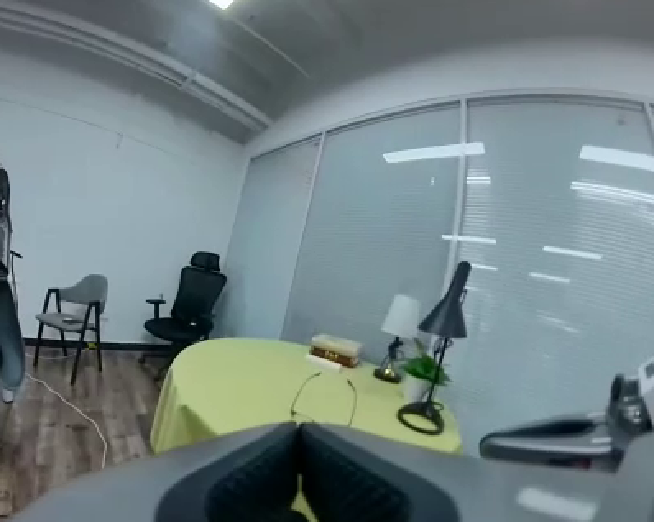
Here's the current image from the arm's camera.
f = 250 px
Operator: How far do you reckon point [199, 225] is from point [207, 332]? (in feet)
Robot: ~3.9ft
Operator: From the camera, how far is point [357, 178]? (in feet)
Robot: ~5.7ft
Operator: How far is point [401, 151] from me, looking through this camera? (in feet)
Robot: ~5.2ft
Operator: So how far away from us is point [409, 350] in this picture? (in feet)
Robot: ~4.1ft
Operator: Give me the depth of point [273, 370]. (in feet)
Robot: ~2.7ft
